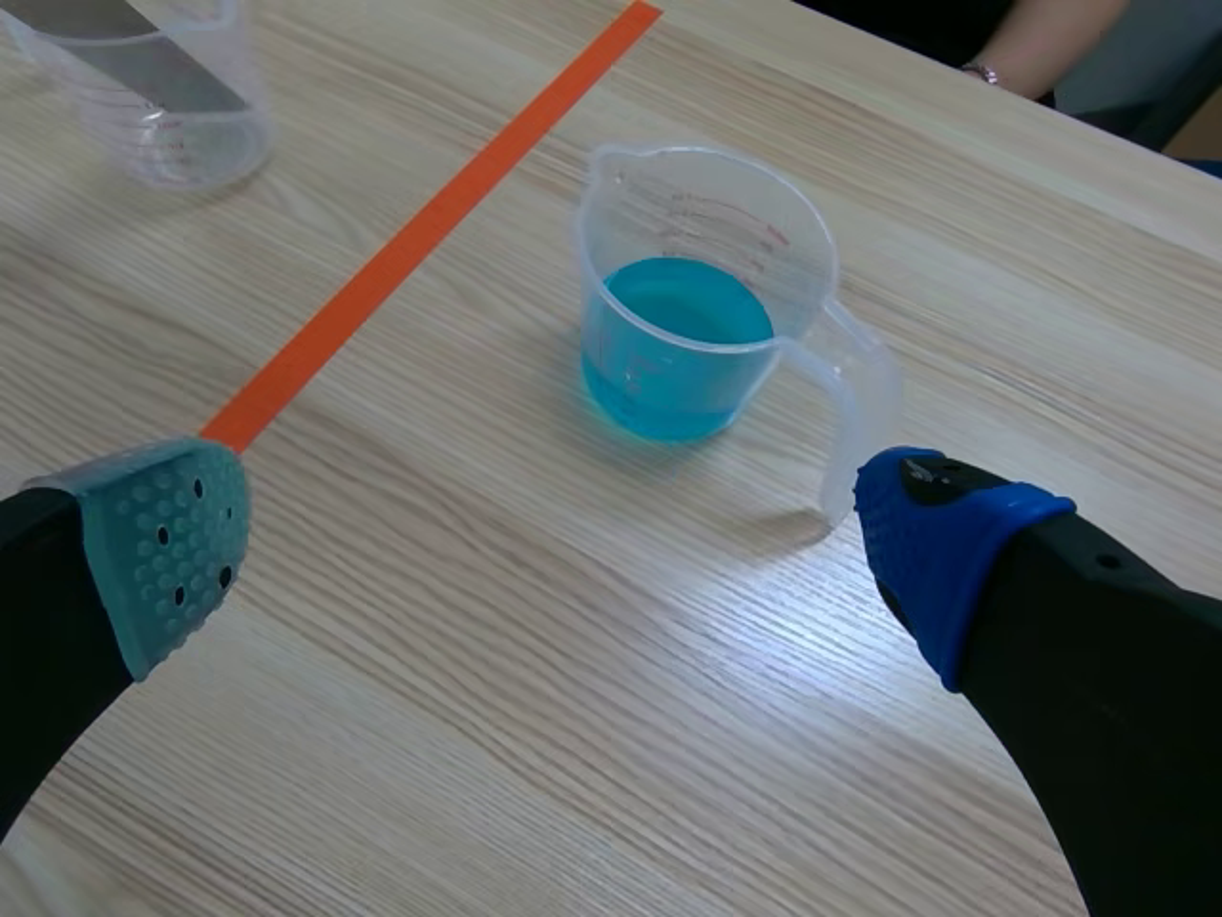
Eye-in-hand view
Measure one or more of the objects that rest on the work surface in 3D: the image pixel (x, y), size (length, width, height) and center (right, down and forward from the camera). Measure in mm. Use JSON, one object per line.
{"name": "clear plastic measuring cup", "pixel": [701, 270], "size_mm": [129, 92, 85], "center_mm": [47, -50, 296]}

